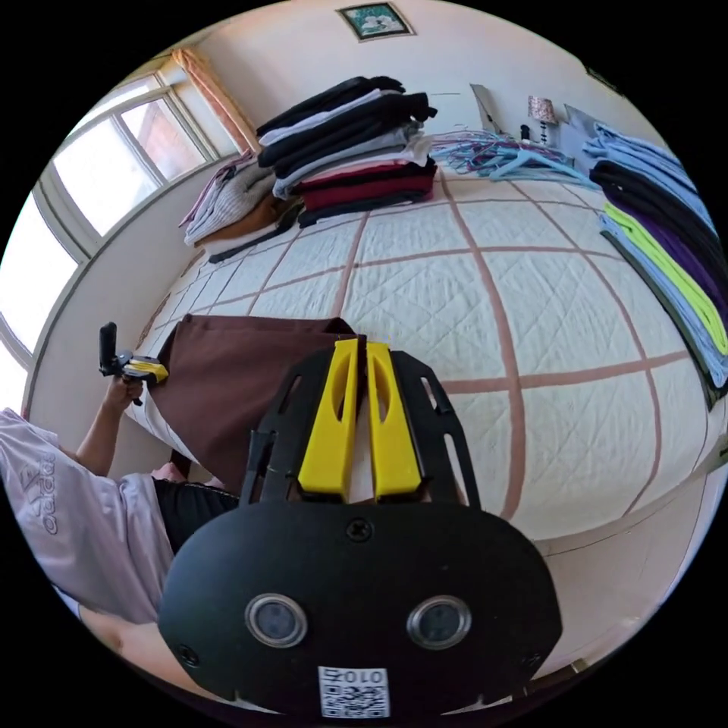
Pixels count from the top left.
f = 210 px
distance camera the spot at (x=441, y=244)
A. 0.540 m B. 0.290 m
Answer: B. 0.290 m
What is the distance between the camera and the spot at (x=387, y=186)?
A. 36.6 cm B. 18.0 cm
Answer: A. 36.6 cm
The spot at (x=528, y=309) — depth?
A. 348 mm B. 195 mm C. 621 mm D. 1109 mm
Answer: B. 195 mm
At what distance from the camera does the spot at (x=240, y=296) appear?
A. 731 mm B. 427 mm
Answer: B. 427 mm
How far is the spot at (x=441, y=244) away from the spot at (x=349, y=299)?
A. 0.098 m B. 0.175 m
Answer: B. 0.175 m
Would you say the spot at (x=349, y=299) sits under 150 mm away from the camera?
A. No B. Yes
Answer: A. No
